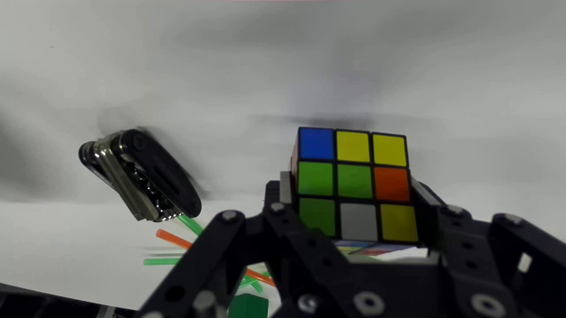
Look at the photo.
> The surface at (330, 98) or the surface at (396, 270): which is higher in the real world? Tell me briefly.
Of the surface at (330, 98) and the surface at (396, 270), the surface at (396, 270) is higher.
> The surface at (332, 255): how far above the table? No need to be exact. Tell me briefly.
Relative to the table, the height of the surface at (332, 255) is 10 centimeters.
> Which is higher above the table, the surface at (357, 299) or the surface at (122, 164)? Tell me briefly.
The one that's higher is the surface at (357, 299).
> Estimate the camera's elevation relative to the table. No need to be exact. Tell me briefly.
The camera is 14 centimeters above the table.
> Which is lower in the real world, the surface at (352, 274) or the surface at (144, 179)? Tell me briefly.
Of the surface at (352, 274) and the surface at (144, 179), the surface at (144, 179) is lower.
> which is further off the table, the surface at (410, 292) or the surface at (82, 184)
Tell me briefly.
Of the surface at (410, 292) and the surface at (82, 184), the surface at (410, 292) is higher.
